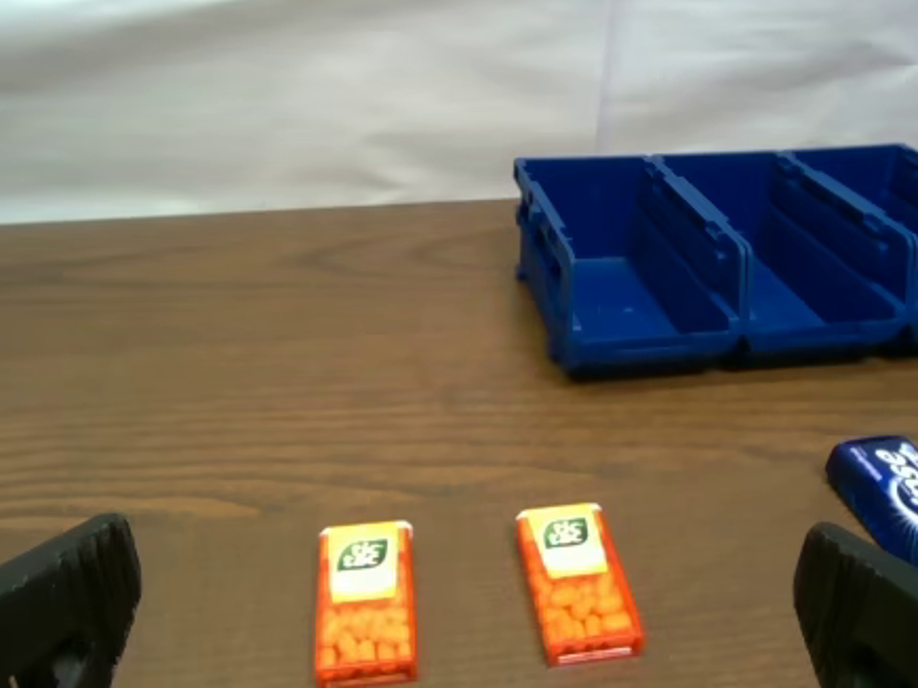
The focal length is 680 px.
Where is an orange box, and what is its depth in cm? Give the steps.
Location: (577, 579)
Edge pixels: (531, 594), (623, 572)
Size in the image = sqrt((623 - 531)^2 + (594 - 572)^2) = 95 px
Actual size: about 3.8 cm
Distance from the camera = focal length * actual size / size in the image = 680 * 3.8 / 95 = 27.2 cm
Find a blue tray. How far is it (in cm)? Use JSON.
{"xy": [704, 257], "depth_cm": 40.1}
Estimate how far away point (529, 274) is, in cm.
45.7
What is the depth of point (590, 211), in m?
0.49
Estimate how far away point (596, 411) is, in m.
0.37
